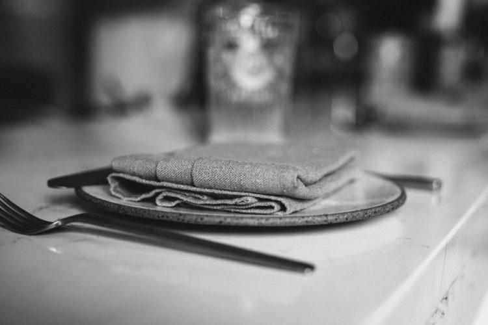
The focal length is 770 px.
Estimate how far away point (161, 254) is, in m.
0.378
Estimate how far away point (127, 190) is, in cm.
44.0
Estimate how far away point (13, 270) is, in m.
0.360
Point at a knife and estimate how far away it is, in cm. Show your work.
Position in the image: (103, 176)
Edges: (51, 179), (441, 182)
Size in pixels = sqrt((441 - 51)^2 + (182 - 179)^2) = 390 px
True size ≈ 23.3 cm
Depth = focal length * true size / size in pixels = 770 * 23.3 / 390 = 46.0 cm
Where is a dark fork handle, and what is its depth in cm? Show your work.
Position in the image: (189, 242)
Edges: (60, 219), (311, 272)
Size in pixels = sqrt((311 - 60)^2 + (272 - 219)^2) = 257 px
True size ≈ 12.3 cm
Depth = focal length * true size / size in pixels = 770 * 12.3 / 257 = 36.9 cm
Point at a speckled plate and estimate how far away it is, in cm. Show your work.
Position in the image: (323, 212)
Edges: (84, 199), (404, 201)
Size in pixels = sqrt((404 - 84)^2 + (201 - 199)^2) = 320 px
True size ≈ 17.0 cm
Depth = focal length * true size / size in pixels = 770 * 17.0 / 320 = 40.9 cm
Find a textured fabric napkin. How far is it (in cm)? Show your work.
Position in the image: (235, 176)
Edges: (108, 180), (354, 170)
Size in pixels = sqrt((354 - 108)^2 + (180 - 170)^2) = 246 px
True size ≈ 13.2 cm
Depth = focal length * true size / size in pixels = 770 * 13.2 / 246 = 41.3 cm
